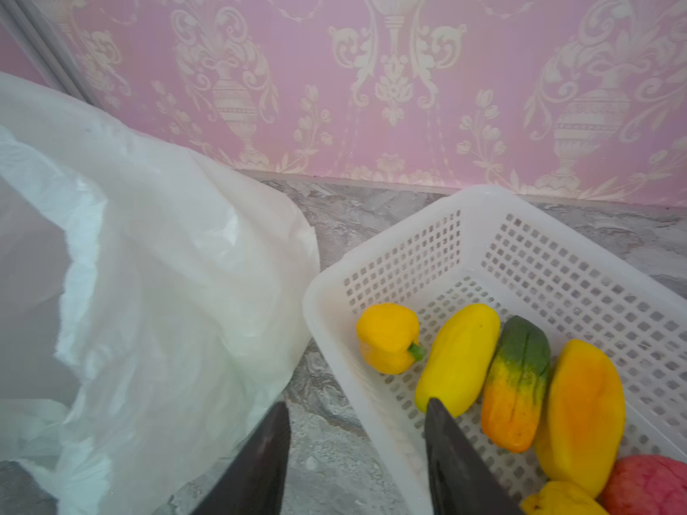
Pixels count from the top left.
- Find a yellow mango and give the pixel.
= <459, 356>
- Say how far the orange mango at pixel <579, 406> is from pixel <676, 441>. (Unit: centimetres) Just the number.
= 10.6
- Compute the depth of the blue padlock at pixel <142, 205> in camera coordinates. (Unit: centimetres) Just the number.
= blue padlock not found
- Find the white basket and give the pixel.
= <476, 196>
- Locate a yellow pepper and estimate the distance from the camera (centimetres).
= <387, 336>, 27.8 centimeters
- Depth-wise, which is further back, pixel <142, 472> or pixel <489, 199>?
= pixel <489, 199>
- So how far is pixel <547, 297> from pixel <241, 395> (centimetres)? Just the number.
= 33.9
